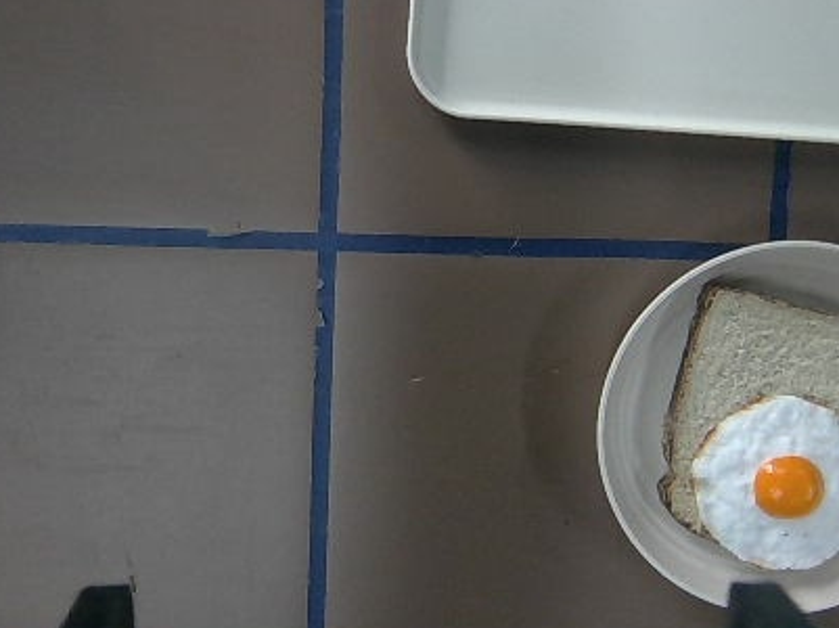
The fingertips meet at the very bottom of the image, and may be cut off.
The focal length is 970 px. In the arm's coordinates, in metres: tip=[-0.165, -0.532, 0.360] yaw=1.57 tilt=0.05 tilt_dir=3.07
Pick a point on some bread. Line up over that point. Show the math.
Bread: at (756, 346)
Spot straight below the gripper: (373, 328)
Error right in the image ≈ 0.198 m
Error up in the image ≈ -0.012 m
Image right, in the arm's axes = (cos(yaw), sin(yaw)) = (cos(1.57), sin(1.57)) = (0.001, 1.000)
Image up, in the arm's axes = (-sin(yaw), cos(yaw)) = (-1.000, 0.001)
Move = error right × image right + error up × image up = 0.198 × (0.001, 1.000) + (-0.012) × (-1.000, 0.001) = (0.012, 0.198) m
Target = tip + move = (-0.165, -0.532) + (0.012, 0.198) = (-0.153, -0.334) m
Distance to move = √(0.012² + 0.198²) = 0.198 m
Lined up already (within 0.02 m)? 0.198 ≥ 0.02, so no
